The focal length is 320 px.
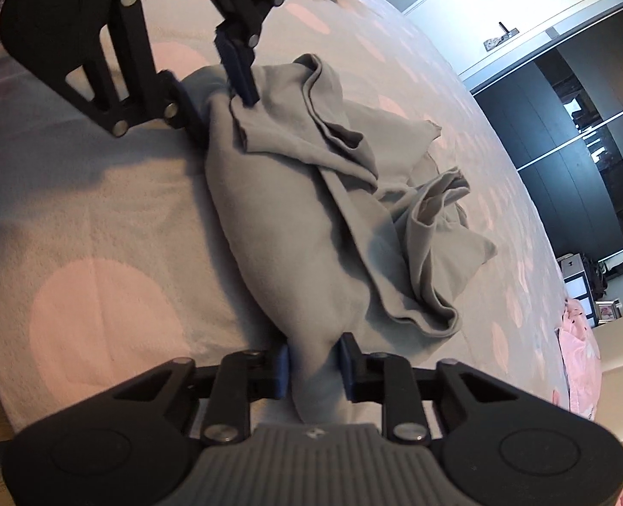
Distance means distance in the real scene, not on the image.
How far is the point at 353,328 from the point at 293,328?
32mm

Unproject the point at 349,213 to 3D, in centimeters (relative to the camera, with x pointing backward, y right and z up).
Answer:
(-16.2, 1.9, 2.0)

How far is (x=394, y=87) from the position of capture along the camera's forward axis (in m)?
0.45

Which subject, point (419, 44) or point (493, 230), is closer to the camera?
point (493, 230)

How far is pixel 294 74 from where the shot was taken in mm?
181

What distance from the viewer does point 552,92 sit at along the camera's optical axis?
5.535 feet

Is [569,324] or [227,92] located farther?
[569,324]

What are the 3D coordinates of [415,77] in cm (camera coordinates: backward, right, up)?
(-59.2, 22.1, 37.8)

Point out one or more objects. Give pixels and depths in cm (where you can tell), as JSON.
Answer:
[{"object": "crumpled grey garment", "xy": [304, 213], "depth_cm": 15.0}, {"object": "dark sliding wardrobe", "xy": [588, 137]}]

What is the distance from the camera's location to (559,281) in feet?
3.62

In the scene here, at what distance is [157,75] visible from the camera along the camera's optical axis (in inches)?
4.44

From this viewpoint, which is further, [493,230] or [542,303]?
[542,303]

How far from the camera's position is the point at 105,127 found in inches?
4.32

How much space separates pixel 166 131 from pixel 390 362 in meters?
0.17

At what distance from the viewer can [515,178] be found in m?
1.11

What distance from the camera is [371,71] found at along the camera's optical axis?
1.349 feet

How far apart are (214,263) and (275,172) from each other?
54mm

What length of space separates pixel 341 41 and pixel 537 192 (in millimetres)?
2293
